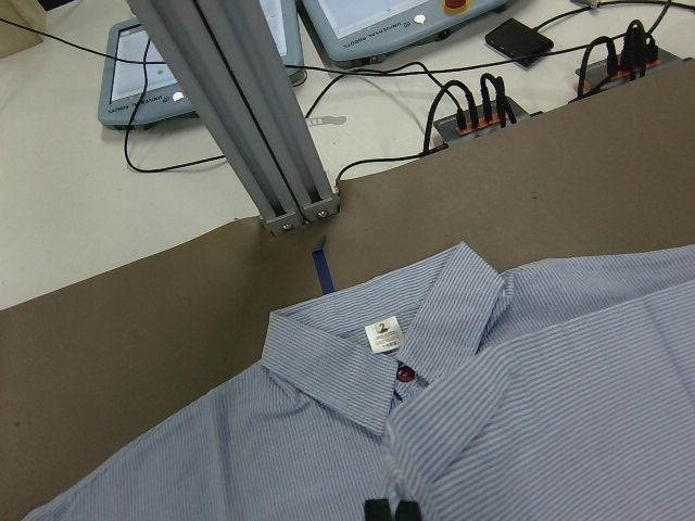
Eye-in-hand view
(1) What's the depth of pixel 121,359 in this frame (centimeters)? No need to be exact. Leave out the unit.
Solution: 42
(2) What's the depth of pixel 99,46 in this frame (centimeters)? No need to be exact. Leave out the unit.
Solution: 83
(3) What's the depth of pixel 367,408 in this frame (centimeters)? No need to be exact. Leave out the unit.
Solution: 35
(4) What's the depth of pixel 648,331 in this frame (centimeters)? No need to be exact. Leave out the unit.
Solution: 33
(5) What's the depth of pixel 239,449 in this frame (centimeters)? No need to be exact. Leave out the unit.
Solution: 36
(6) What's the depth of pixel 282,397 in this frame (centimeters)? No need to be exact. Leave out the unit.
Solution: 37
